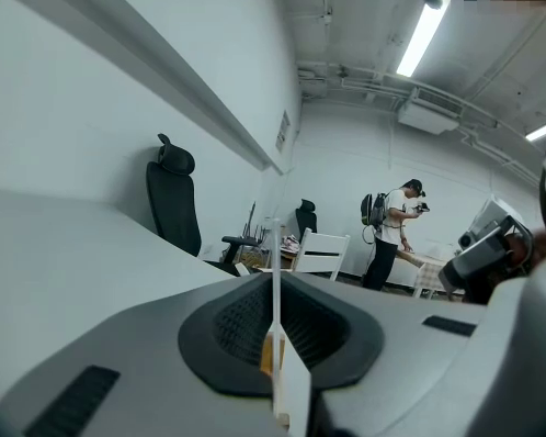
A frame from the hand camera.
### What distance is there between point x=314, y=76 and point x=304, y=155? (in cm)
About 127.5 cm, straight-line.

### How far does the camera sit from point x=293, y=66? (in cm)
167.5 cm, roughly.

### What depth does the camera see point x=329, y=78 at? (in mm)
Roughly 1899 mm.

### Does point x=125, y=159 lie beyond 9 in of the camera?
Yep.

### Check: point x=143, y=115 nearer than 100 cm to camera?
Yep.

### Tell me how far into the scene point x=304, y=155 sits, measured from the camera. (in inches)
That's 102.8 in.

